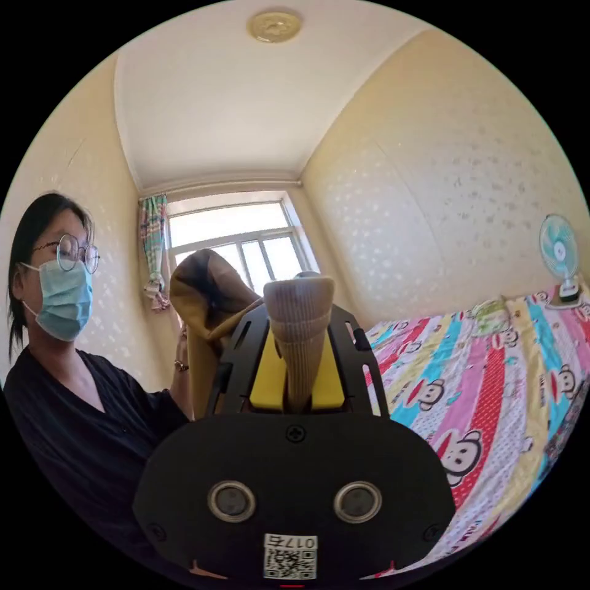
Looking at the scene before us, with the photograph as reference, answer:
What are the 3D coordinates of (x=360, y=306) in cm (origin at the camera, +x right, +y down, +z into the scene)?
(85.3, 6.5, 217.5)

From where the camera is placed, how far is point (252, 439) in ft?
0.138

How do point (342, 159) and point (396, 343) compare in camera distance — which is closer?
point (396, 343)

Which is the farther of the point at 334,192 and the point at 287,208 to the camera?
the point at 287,208

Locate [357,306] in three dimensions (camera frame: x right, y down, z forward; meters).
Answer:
(0.835, 0.075, 2.218)

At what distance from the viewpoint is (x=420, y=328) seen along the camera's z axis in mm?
1236

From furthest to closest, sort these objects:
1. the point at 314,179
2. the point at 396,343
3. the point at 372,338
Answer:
the point at 314,179 → the point at 372,338 → the point at 396,343

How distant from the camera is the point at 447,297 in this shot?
115.8cm

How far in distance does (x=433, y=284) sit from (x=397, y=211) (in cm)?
75.4

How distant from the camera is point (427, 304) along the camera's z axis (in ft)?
4.455

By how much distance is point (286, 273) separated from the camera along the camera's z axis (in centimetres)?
234.4

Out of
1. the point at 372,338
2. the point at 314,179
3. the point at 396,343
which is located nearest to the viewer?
the point at 396,343

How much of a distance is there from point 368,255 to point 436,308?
3.043ft

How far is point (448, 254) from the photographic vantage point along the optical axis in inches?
41.83

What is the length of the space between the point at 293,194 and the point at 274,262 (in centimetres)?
112.2

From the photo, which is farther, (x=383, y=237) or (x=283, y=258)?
(x=283, y=258)

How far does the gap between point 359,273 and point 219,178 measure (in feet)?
7.560

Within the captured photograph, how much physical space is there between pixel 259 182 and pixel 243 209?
454 mm

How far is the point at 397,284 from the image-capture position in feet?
5.268

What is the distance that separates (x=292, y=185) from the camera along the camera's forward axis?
234.9 centimetres

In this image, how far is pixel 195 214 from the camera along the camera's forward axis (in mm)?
2019

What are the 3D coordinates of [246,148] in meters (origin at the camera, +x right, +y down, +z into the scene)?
(-0.622, -1.947, 1.641)

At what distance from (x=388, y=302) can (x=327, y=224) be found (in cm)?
130.4
